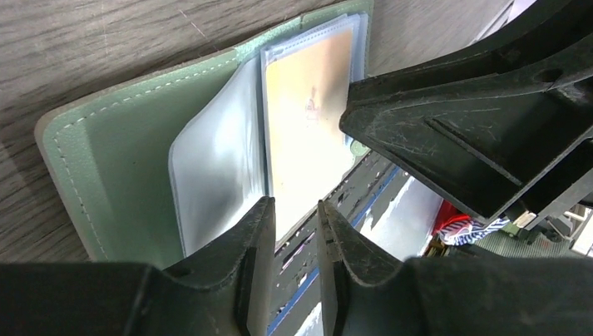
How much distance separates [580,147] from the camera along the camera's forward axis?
0.146m

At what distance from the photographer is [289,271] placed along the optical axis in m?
0.230

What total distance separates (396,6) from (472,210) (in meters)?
0.130

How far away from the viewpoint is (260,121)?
0.142 meters

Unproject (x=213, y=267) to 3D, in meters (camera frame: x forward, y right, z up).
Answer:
(0.078, -0.018, -0.021)

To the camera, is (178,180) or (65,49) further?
(178,180)

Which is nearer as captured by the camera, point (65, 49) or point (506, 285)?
point (506, 285)

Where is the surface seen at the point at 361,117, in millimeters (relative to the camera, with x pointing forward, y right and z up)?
(152, 28, 21)

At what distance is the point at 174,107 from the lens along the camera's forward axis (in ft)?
0.344

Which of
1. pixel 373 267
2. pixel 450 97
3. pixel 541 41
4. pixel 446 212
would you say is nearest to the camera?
pixel 373 267

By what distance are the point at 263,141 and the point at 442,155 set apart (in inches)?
3.13

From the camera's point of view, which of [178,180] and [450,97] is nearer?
[178,180]

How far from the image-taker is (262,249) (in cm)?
10.2

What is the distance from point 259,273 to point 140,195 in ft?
0.145

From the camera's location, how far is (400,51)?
0.248 metres

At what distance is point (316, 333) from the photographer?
1.062ft

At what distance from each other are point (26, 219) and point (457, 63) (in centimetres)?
17.4

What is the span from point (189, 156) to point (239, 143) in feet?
0.078

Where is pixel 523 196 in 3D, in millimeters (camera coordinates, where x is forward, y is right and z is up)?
(159, 102, -13)

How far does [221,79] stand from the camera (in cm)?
11.6

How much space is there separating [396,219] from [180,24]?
381 millimetres

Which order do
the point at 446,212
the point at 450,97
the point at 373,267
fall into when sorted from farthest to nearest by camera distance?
the point at 446,212 → the point at 450,97 → the point at 373,267

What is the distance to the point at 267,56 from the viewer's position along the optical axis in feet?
0.419
